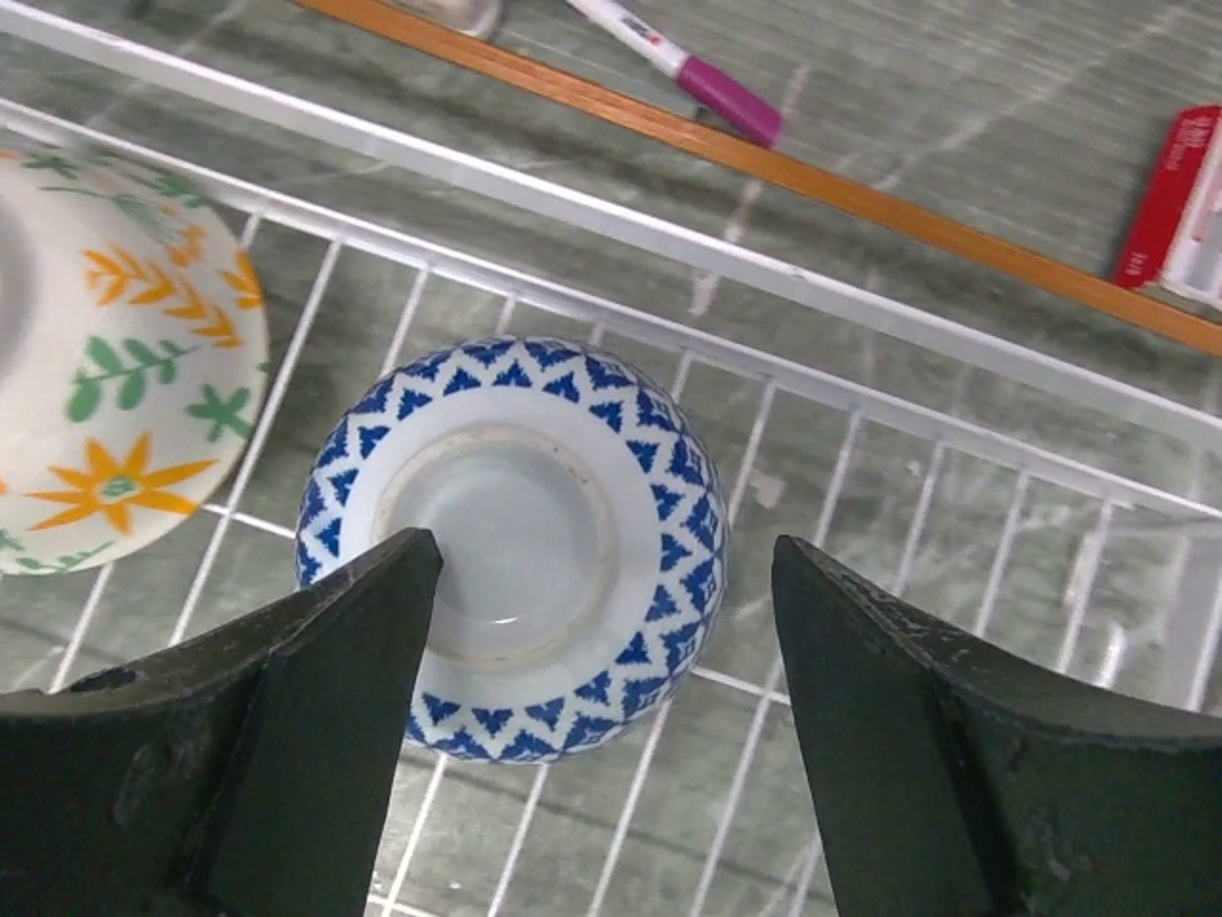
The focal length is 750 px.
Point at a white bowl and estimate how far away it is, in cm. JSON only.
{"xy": [134, 325], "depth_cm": 17.6}
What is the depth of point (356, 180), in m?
0.26
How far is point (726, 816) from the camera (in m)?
0.25
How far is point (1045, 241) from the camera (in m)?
0.27
